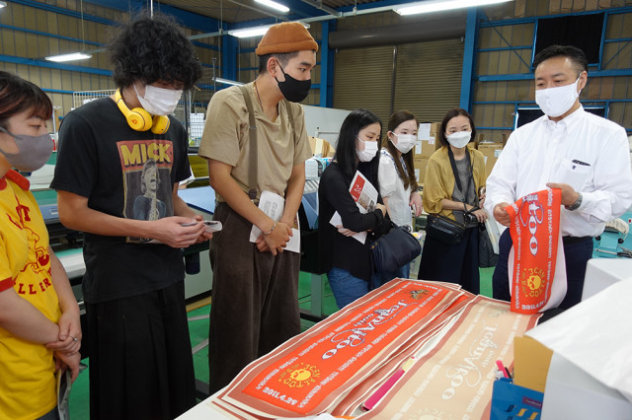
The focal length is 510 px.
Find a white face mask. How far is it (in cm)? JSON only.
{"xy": [159, 100], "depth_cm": 142.0}
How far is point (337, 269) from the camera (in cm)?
210.2
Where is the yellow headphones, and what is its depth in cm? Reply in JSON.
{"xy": [142, 117], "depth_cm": 139.1}
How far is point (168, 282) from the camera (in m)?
1.496
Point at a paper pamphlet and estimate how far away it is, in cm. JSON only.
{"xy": [361, 201], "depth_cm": 212.4}
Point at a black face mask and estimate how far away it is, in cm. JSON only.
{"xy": [293, 88], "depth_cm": 172.0}
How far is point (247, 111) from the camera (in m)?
1.679
